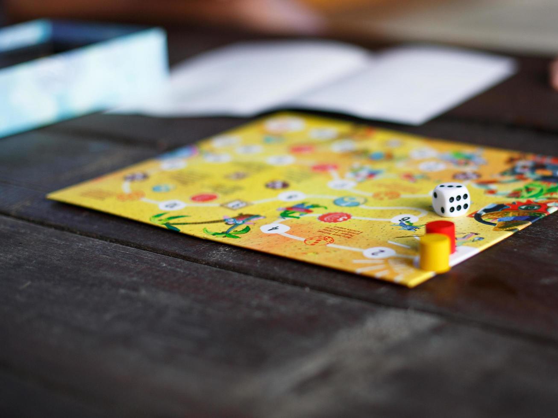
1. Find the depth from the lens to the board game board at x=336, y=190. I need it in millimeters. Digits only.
713
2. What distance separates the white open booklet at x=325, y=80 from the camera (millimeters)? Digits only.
931
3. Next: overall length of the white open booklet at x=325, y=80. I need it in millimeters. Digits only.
329
